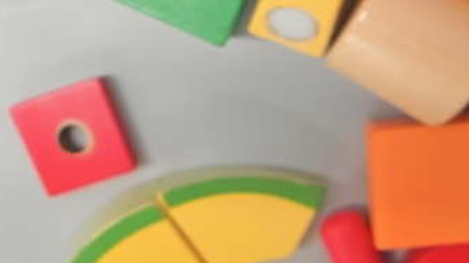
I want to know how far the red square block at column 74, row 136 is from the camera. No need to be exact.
roughly 26 centimeters
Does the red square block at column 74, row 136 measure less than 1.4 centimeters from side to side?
no
